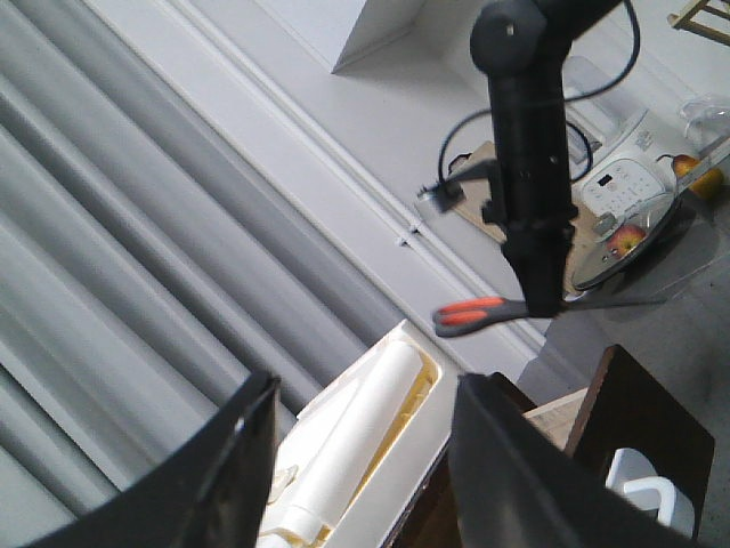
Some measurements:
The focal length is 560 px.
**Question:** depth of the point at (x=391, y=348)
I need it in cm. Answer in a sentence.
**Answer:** The z-distance from the camera to the point at (x=391, y=348) is 40.2 centimeters.

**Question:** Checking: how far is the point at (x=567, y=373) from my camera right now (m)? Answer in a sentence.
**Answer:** From the viewpoint of this photo, the point at (x=567, y=373) is 0.890 meters away.

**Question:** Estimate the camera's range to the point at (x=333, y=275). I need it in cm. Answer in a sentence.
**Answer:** The point at (x=333, y=275) appears at a camera distance of 113.6 centimeters.

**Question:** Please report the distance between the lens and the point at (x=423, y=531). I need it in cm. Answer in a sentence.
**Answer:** From where the picture was taken, the point at (x=423, y=531) is about 33.0 centimeters away.

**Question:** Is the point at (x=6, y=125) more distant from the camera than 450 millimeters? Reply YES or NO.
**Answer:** YES

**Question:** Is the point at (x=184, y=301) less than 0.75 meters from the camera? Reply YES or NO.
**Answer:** NO

